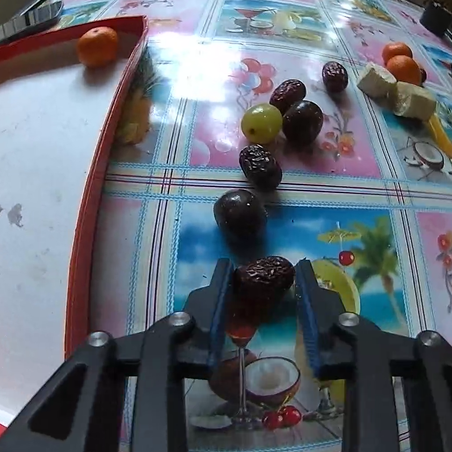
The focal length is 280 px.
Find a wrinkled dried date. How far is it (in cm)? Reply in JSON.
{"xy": [265, 278], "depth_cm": 11.4}
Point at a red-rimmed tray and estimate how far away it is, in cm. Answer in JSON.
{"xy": [98, 162], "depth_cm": 11.4}
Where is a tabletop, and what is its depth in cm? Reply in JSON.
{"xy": [424, 251], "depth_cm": 15.0}
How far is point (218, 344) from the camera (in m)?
0.075
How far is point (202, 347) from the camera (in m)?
0.070
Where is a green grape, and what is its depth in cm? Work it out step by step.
Position in the image: (262, 123)
Opposite edges: (243, 135), (280, 113)
Apparent span = sqrt((280 - 243)**2 + (135 - 113)**2) = 43 px
True span ~ 2.5 cm
Depth = focal length * true span / apparent span = 280 * 2.5 / 43 = 16.3 cm
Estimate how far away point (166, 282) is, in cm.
12.0
